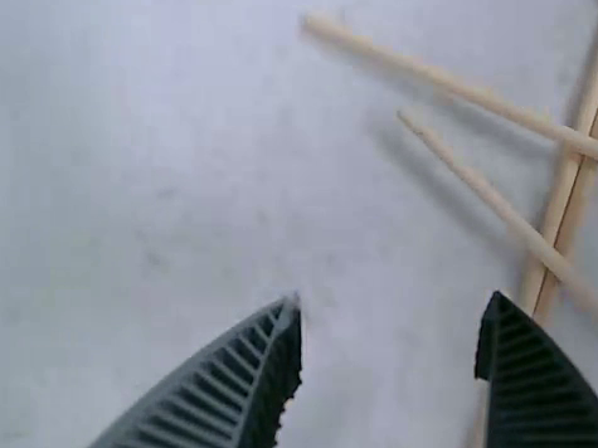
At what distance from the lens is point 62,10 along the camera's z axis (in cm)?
17.8

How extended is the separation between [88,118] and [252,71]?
5.3 cm

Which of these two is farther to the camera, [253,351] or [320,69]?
[320,69]

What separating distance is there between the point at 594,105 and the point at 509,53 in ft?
0.094

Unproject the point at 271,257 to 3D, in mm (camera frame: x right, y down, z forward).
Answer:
(-8, 10, 175)

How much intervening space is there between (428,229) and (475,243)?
14 mm

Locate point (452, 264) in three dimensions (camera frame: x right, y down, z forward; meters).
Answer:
(0.046, 0.012, 0.169)

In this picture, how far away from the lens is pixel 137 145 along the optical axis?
0.177 meters

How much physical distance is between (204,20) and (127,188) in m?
0.056

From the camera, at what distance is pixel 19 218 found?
0.183 metres

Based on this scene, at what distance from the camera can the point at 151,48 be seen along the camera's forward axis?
0.575ft

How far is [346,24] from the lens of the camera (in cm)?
16.9

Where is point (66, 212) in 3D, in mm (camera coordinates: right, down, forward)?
(-72, -4, 181)

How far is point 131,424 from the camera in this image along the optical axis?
95 millimetres

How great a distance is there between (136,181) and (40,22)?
0.190ft

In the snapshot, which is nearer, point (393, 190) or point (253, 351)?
point (253, 351)

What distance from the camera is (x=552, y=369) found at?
10.2 cm

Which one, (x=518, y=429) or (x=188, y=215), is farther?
(x=188, y=215)

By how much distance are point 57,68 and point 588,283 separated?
6.79 inches

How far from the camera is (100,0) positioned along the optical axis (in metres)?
0.176

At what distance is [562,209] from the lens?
0.165m
